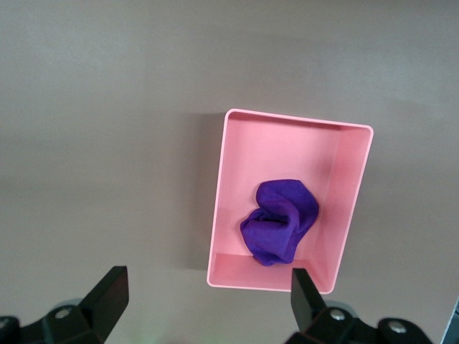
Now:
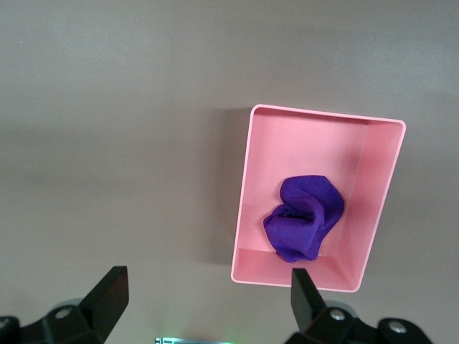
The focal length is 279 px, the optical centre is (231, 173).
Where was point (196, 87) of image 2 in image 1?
[173, 92]
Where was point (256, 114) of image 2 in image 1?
[230, 118]
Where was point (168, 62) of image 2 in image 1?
[144, 67]
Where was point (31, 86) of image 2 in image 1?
[1, 87]
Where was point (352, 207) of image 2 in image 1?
[326, 210]
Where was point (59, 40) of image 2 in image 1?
[31, 41]
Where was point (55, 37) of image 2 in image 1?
[27, 38]
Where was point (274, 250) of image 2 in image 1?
[251, 254]
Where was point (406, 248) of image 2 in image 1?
[378, 250]
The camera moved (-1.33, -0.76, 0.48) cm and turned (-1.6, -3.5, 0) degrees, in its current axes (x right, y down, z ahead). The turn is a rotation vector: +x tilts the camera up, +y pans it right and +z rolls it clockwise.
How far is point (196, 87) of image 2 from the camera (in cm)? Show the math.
In image 1: (173, 92)
Lens distortion: small
Without the rotation = (173, 92) rotated by (1.6, 3.5, 0) degrees = (190, 84)
Disparity in x = 190 - 196 = -6 px, too small to triangulate
Estimated depth: about 50.6 cm
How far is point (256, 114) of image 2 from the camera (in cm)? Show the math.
In image 1: (230, 118)
Lens distortion: small
Without the rotation = (230, 118) rotated by (1.6, 3.5, 0) degrees = (247, 110)
Disparity in x = 247 - 256 = -9 px, too small to triangulate
Estimated depth: about 52.0 cm
